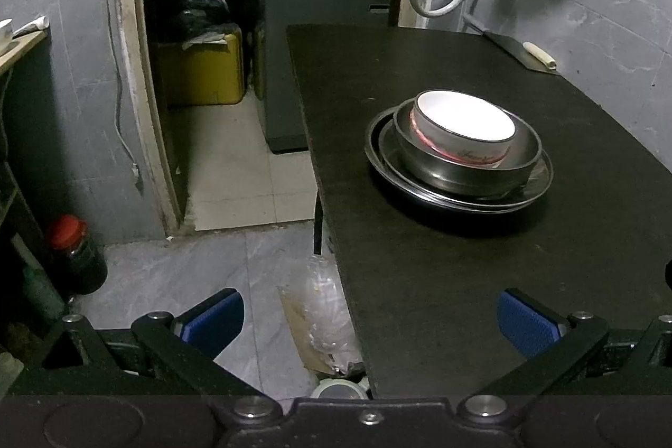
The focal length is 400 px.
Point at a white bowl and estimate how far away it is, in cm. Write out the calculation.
Location: (464, 127)
Opposite edges: (411, 109), (509, 144)
Size in the image = √((509 - 411)² + (144 - 109)²) = 104 px
Physical size ≈ 8.1 cm
Depth = focal length × physical size / size in the image = 400 × 8.1 / 104 = 31.2 cm
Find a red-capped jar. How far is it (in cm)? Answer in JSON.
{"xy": [80, 258], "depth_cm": 89.8}
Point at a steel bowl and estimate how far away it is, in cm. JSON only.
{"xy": [440, 173], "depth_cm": 28.5}
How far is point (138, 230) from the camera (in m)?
1.118
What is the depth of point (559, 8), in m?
0.616
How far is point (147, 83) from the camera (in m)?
0.875
